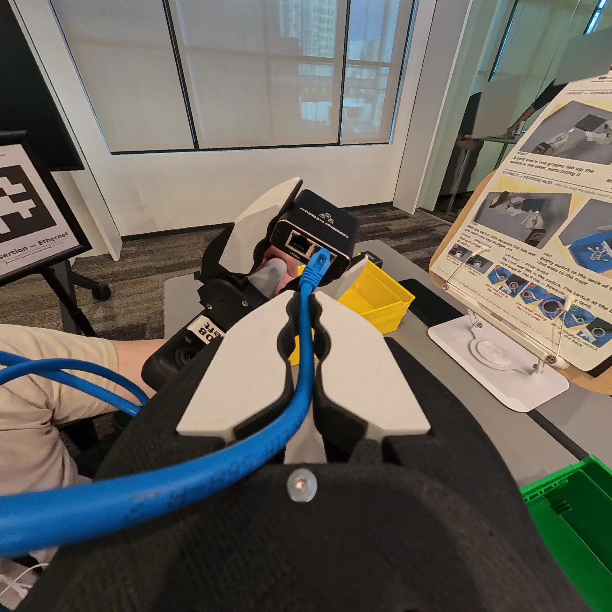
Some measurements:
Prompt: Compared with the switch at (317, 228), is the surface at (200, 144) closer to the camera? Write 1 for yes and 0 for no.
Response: 0

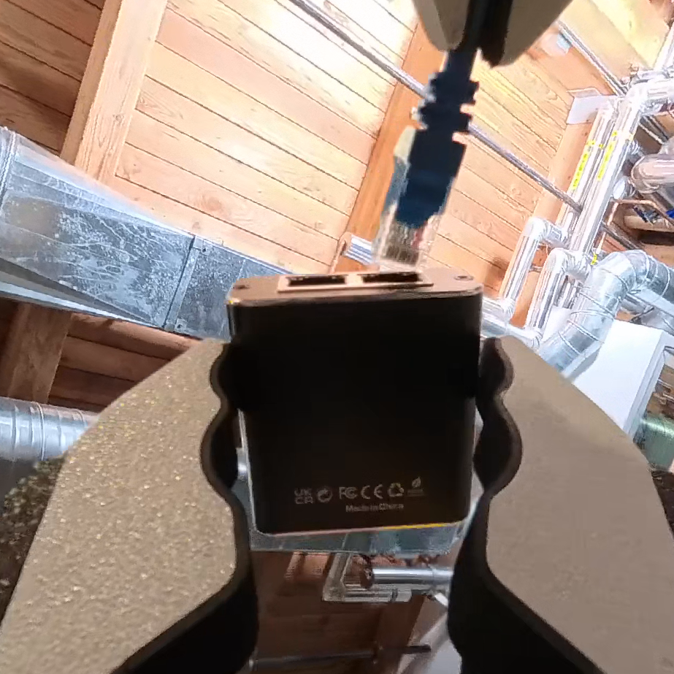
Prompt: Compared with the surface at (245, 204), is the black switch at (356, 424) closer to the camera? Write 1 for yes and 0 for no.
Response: 1

